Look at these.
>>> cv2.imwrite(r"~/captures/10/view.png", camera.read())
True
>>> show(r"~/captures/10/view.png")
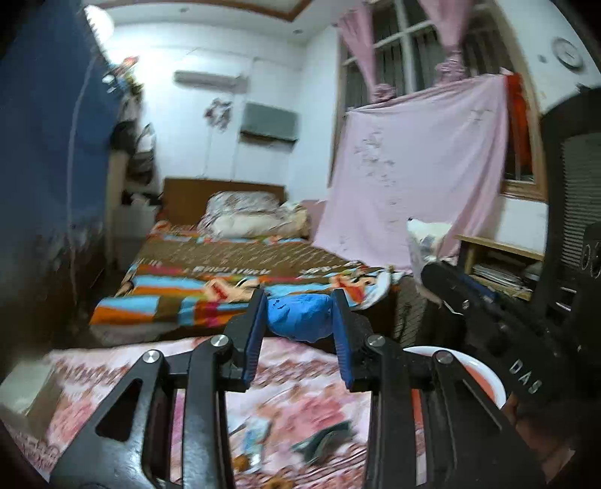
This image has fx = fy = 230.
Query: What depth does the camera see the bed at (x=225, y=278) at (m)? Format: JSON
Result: {"estimate_m": 0.989}
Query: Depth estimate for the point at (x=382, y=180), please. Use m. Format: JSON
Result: {"estimate_m": 1.492}
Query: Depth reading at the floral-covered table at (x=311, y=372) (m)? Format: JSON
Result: {"estimate_m": 0.288}
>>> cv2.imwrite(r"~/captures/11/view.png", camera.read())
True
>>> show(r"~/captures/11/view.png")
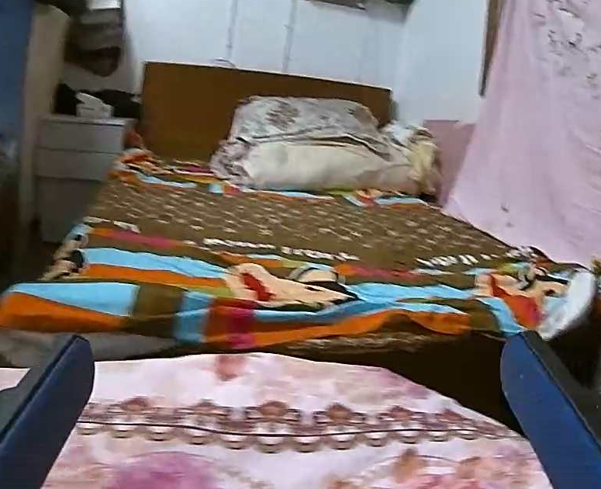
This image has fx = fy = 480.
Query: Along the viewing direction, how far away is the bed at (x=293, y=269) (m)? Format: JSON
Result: {"estimate_m": 1.061}
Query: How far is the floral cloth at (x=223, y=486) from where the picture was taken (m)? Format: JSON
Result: {"estimate_m": 0.261}
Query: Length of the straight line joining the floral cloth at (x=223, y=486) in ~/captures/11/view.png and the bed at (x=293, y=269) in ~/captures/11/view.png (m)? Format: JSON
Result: {"estimate_m": 0.806}
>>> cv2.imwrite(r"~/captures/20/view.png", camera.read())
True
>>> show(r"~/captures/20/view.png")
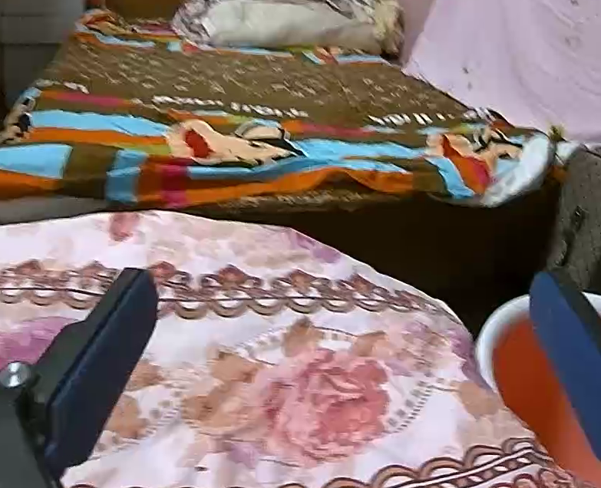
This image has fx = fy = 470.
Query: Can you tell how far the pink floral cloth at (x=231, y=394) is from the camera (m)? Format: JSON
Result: {"estimate_m": 0.252}
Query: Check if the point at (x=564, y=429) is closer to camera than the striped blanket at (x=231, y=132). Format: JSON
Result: {"estimate": true}
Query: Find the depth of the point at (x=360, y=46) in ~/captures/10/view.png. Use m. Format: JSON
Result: {"estimate_m": 1.459}
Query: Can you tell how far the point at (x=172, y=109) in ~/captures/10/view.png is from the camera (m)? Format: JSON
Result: {"estimate_m": 2.032}
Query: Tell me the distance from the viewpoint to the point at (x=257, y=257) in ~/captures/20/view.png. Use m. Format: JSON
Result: {"estimate_m": 0.349}
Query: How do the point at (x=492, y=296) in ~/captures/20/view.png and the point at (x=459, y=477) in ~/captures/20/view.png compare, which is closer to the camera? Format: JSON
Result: {"estimate": "point at (x=459, y=477) in ~/captures/20/view.png"}
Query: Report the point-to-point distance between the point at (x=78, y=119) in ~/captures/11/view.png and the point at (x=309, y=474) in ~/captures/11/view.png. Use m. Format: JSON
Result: {"estimate_m": 2.106}
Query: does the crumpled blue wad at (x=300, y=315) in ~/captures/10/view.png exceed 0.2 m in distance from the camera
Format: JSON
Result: {"estimate": false}
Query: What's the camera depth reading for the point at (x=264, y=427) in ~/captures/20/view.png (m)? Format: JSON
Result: {"estimate_m": 0.238}
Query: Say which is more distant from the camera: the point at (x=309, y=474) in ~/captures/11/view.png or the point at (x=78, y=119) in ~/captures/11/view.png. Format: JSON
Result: {"estimate": "point at (x=78, y=119) in ~/captures/11/view.png"}
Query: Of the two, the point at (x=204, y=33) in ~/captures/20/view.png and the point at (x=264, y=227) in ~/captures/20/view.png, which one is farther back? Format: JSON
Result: {"estimate": "point at (x=204, y=33) in ~/captures/20/view.png"}
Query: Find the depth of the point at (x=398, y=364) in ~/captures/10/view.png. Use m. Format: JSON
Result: {"estimate_m": 0.063}
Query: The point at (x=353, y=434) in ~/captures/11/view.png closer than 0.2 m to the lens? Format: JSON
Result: {"estimate": false}
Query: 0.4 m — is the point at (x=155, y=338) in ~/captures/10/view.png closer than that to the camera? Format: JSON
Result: {"estimate": false}
